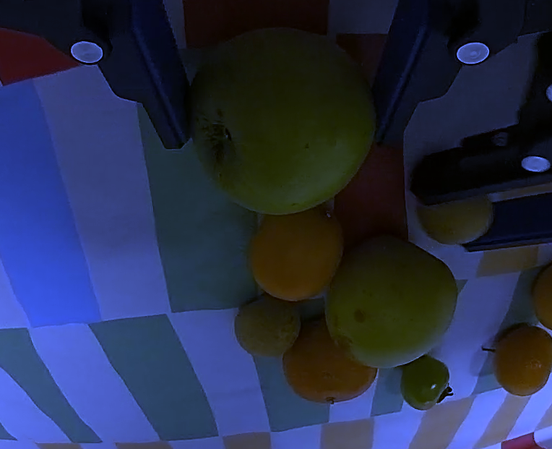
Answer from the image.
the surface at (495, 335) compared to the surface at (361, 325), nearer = The surface at (361, 325)
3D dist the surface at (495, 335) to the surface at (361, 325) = 5 inches
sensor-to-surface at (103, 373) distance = 8 inches
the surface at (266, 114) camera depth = 4 inches
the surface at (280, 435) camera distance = 10 inches
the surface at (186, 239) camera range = 6 inches
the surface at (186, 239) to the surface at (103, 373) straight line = 4 inches
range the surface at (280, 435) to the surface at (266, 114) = 9 inches
